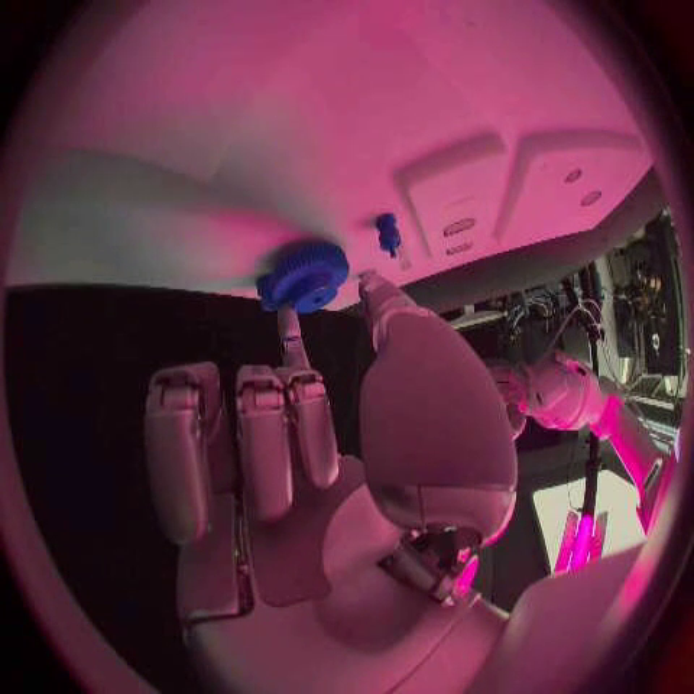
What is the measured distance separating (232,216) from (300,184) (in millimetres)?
37

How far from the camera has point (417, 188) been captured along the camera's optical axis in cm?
7.9

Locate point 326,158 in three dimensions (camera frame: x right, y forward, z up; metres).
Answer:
(-0.006, 0.065, 0.061)

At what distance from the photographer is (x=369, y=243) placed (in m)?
0.140

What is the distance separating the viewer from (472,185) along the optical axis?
2.96 inches

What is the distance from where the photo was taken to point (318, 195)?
85mm

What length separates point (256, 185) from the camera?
69 millimetres

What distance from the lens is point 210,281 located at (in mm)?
131

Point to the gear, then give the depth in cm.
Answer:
(305, 273), 13.2 cm

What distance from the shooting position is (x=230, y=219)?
0.267ft

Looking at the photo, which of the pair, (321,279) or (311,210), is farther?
(321,279)

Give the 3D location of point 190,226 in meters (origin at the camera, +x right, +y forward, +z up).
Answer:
(-0.076, 0.073, 0.049)

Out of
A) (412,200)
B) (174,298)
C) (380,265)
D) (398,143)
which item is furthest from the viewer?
(380,265)

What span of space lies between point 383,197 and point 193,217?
0.324ft

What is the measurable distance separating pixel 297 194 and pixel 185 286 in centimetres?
11.4

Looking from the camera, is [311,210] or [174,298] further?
[174,298]

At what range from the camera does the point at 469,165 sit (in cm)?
6.3

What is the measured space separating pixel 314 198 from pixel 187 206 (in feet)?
0.202
